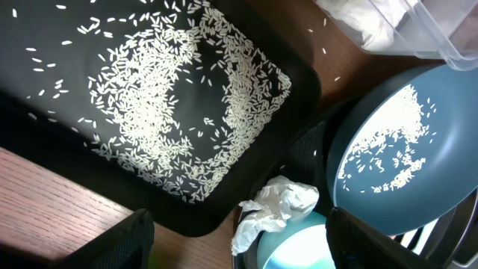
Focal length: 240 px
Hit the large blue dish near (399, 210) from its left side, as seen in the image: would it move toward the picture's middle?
no
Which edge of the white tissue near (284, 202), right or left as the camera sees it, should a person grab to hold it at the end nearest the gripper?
left
